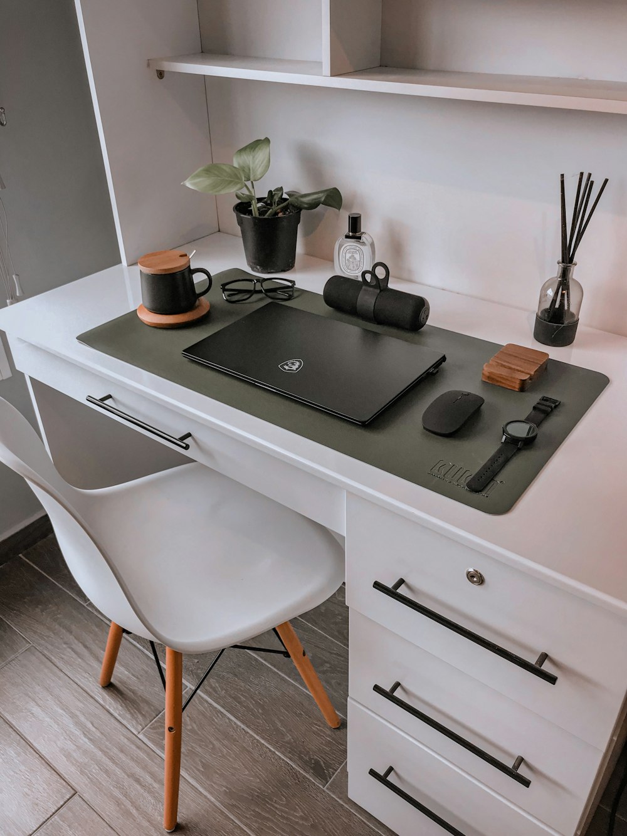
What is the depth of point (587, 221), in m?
1.133
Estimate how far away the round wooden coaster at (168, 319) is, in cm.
133.6
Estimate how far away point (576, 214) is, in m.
1.110
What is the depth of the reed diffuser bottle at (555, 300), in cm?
120.0
